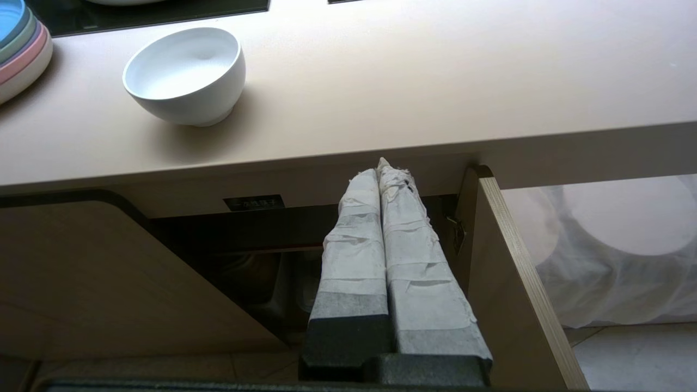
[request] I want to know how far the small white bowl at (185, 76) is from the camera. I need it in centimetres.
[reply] 38.8cm
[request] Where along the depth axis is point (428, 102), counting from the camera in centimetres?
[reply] 35.9cm
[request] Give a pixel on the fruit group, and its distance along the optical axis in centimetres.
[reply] I can't see the fruit group here.
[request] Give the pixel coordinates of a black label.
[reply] (255, 203)
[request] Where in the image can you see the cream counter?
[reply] (436, 71)
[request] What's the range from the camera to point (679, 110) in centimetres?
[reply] 32.6cm
